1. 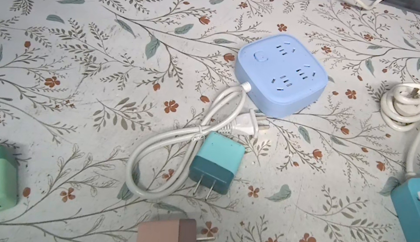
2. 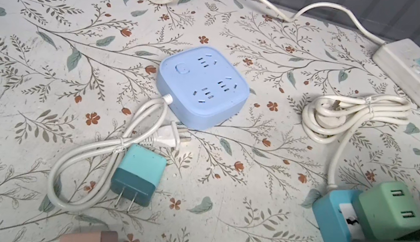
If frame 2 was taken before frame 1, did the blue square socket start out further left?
yes
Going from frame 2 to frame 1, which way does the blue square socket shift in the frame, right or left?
right
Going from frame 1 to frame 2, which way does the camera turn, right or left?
right
